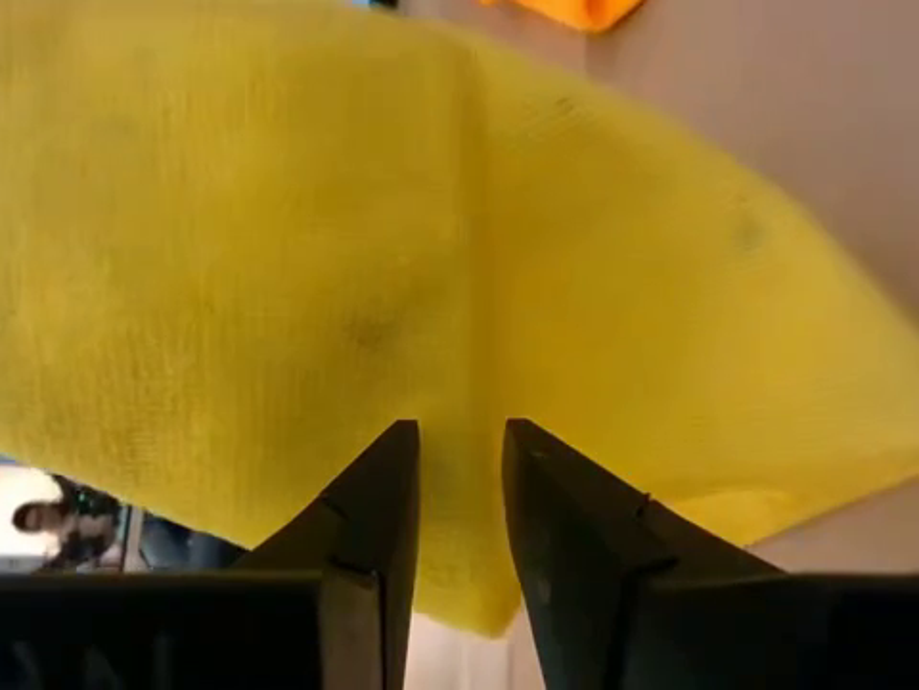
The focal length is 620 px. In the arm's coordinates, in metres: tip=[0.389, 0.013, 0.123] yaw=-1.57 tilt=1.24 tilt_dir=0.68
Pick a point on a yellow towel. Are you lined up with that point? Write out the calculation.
Yellow towel: at (200, 230)
Where the gripper would land, going straight down: (867, 526)
Offset right in the image ≈ -0.012 m
Offset up in the image ≈ 0.040 m
Image right, in the arm's axes = (cos(yaw), sin(yaw)) = (cos(-1.57), sin(-1.57)) = (0.001, -1.000)
Image up, in the arm's axes = (-sin(yaw), cos(yaw)) = (1.000, 0.001)
Move = offset right × image right + offset up × image up = -0.012 × (0.001, -1.000) + 0.040 × (1.000, 0.001) = (0.040, 0.012) m
Target = tip + move = (0.389, 0.013) + (0.040, 0.012) = (0.429, 0.025) m
Distance to move = √(0.040² + 0.012²) = 0.042 m
Lined up (within 0.02 m)? 0.042 ≥ 0.02, so no
